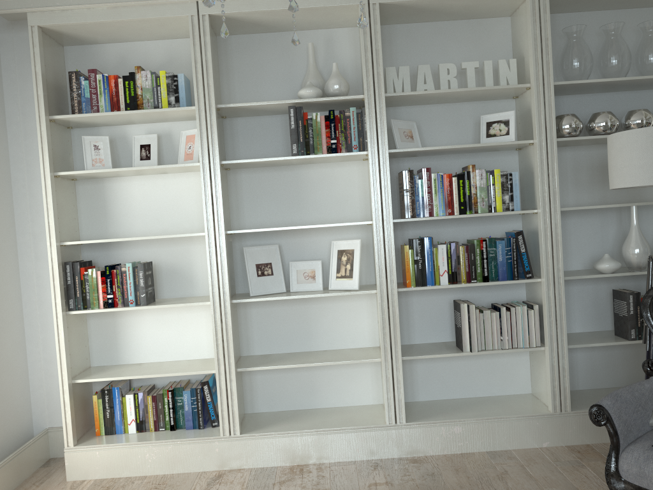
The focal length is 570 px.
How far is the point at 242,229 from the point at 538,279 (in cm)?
184

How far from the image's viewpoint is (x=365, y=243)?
3.65 metres

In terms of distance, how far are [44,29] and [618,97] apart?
354 centimetres

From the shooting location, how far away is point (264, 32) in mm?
3591

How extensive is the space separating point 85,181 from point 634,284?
11.8 ft

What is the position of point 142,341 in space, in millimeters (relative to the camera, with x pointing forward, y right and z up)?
(3661, -1191, -621)

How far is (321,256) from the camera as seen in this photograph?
365 cm

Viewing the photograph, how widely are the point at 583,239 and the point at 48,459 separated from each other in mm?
3735

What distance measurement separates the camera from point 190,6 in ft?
10.5

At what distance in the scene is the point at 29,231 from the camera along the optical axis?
11.9 ft

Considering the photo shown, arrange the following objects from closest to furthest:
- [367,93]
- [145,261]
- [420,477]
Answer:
[420,477] < [367,93] < [145,261]

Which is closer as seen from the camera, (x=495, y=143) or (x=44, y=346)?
(x=495, y=143)

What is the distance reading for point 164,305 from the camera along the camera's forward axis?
10.9 feet

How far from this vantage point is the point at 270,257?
3533mm

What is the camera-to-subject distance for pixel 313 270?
3537 millimetres

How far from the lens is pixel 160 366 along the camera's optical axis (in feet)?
11.6

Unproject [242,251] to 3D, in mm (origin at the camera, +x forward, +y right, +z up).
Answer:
(3645, -545, -39)

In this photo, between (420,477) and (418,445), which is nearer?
(420,477)

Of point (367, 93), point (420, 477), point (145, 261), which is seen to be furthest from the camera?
point (145, 261)

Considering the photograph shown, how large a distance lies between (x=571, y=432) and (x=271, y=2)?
3.03 meters

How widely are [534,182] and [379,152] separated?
967 millimetres

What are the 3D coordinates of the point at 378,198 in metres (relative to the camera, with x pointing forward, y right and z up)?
(3.26, 0.30, 0.27)

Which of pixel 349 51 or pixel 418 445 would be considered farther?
pixel 349 51
